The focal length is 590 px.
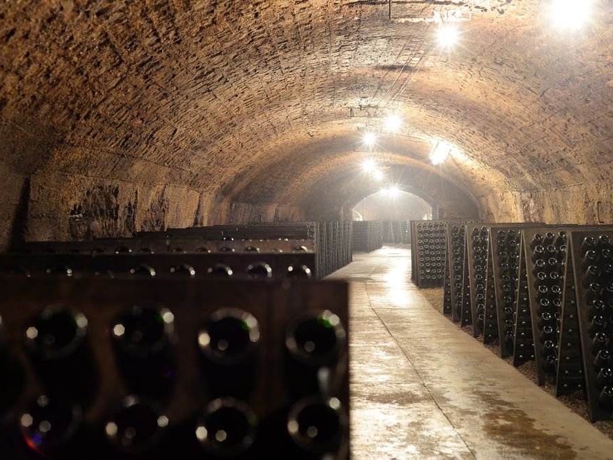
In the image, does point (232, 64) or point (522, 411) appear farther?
point (232, 64)

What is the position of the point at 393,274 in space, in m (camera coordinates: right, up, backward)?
(2.02, -1.03, -13.77)

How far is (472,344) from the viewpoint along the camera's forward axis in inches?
252

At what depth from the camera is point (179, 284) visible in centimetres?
170

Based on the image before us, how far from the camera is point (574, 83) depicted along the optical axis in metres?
6.18

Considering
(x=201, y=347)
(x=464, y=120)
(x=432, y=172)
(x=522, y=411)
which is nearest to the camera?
(x=201, y=347)

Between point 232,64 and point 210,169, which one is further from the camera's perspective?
point 210,169

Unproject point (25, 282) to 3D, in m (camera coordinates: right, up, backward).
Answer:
(-0.85, -0.16, -1.77)

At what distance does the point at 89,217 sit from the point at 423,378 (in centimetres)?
430

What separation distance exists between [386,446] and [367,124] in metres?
9.13

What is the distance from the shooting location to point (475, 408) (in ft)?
14.1

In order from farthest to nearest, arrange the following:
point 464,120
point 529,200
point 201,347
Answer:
point 529,200
point 464,120
point 201,347

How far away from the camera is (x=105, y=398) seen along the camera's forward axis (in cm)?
165

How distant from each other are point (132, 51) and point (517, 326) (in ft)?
13.4

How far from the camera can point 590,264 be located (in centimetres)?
413

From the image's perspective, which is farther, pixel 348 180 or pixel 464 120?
pixel 348 180

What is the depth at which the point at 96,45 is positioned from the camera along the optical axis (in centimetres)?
433

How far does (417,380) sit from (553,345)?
1.14 meters

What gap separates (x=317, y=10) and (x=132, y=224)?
4.44m

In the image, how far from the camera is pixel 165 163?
8511mm

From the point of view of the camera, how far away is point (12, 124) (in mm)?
4714

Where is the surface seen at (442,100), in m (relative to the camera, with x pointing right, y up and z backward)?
(2.05, 1.94, -8.95)

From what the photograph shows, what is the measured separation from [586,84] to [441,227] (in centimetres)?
509
